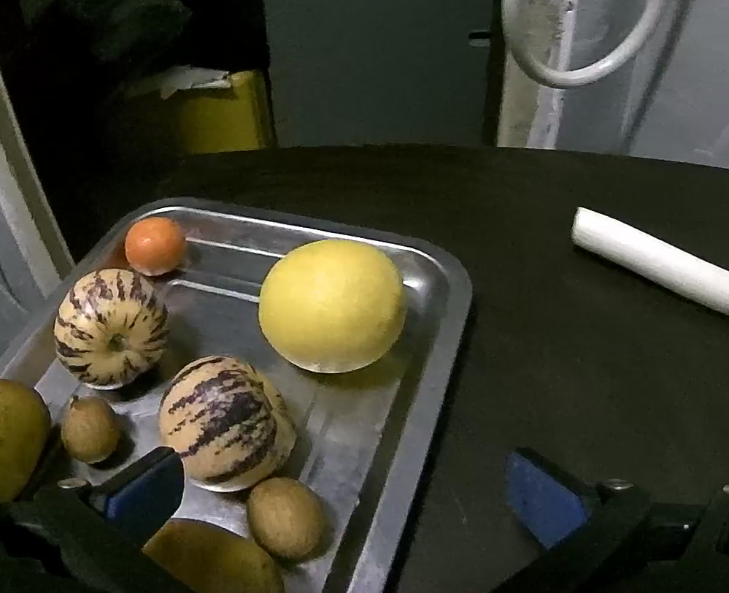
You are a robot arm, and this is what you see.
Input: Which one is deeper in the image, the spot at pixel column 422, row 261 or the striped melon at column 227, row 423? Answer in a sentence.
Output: Looking at the striped melon at column 227, row 423 and the spot at pixel column 422, row 261, the one further back is the spot at pixel column 422, row 261.
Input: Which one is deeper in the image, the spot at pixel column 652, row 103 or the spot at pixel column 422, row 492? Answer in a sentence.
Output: Looking at the spot at pixel column 422, row 492 and the spot at pixel column 652, row 103, the one further back is the spot at pixel column 652, row 103.
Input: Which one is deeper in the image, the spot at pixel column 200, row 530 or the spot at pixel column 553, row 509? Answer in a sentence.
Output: Looking at the spot at pixel column 553, row 509 and the spot at pixel column 200, row 530, the one further back is the spot at pixel column 200, row 530.
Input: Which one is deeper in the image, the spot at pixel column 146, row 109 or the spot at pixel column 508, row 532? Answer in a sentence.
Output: Looking at the spot at pixel column 508, row 532 and the spot at pixel column 146, row 109, the one further back is the spot at pixel column 146, row 109.
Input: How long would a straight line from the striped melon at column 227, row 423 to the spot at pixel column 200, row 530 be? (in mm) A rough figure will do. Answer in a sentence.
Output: The direct distance between the striped melon at column 227, row 423 and the spot at pixel column 200, row 530 works out to 37 mm.
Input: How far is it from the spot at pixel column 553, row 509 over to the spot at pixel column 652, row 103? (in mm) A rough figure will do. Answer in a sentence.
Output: The spot at pixel column 553, row 509 and the spot at pixel column 652, row 103 sit about 603 mm from each other.
